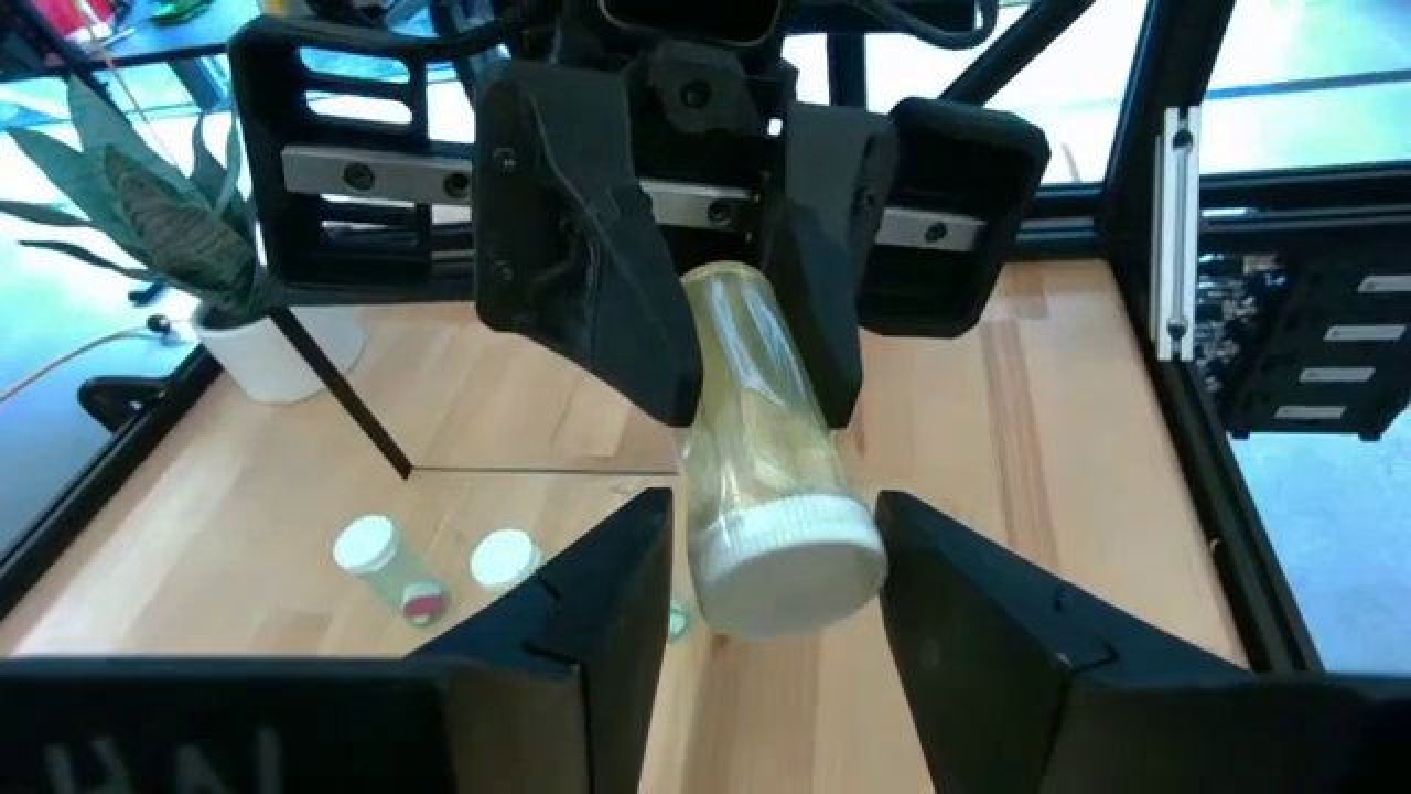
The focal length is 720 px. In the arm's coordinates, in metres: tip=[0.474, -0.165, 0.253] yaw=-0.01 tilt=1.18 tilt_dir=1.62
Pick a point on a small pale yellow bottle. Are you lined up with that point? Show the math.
Small pale yellow bottle: pixel (785, 554)
Going straight down, the gripper lands at: (778, 529)
Offset right in the image: about 0.001 m
Offset up in the image: about -0.015 m
Image right, in the arm's axes = (cos(yaw), sin(yaw)) = (cos(-0.01), sin(-0.01)) = (1.000, -0.010)
Image up, in the arm's axes = (-sin(yaw), cos(yaw)) = (0.010, 1.000)
Move = offset right * image right + offset up * image up = 0.001 * (1.000, -0.010) + (-0.015) * (0.010, 1.000) = (0.001, -0.015) m
Target = tip + move = (0.474, -0.165) + (0.001, -0.015) = (0.475, -0.180) m
Distance to move = sqrt(0.001^2 + (-0.015)^2) = 0.015 m
Lined up (within 0.02 m)? 0.015 < 0.02, so yes
